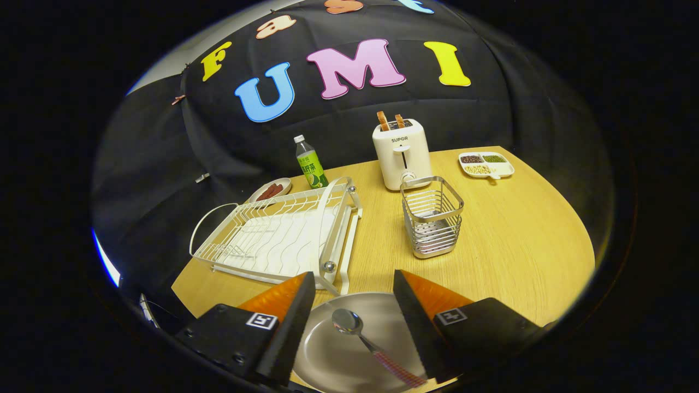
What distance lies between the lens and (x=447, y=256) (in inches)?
9.20

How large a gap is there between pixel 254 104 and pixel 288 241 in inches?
29.99

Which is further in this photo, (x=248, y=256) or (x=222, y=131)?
(x=222, y=131)

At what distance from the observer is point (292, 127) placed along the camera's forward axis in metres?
0.696

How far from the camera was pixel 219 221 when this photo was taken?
35.78 inches

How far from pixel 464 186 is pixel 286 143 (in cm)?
74.3

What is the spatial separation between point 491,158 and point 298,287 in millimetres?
590

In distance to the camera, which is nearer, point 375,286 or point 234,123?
point 375,286

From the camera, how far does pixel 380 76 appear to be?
0.525 meters

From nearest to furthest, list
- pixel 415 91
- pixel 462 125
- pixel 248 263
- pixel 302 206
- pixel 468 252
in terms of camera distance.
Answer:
pixel 468 252
pixel 248 263
pixel 302 206
pixel 415 91
pixel 462 125

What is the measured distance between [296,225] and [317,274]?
259 mm

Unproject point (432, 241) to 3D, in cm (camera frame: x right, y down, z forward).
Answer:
(10.7, 5.9, 22.5)

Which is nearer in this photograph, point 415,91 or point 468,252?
point 468,252

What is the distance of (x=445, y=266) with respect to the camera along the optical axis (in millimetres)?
220

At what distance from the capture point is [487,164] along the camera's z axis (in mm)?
379

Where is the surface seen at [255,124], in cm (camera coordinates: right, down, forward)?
(-48.0, -44.5, 69.0)

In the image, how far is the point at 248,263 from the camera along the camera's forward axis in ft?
1.106

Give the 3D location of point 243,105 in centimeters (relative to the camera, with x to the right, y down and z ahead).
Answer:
(-54.6, -55.8, 62.6)

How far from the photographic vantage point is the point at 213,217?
2.878 ft

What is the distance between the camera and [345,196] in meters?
0.341

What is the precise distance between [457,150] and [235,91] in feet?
3.527

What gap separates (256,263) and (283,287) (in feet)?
0.951

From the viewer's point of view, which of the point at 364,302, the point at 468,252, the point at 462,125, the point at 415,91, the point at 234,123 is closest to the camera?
the point at 364,302
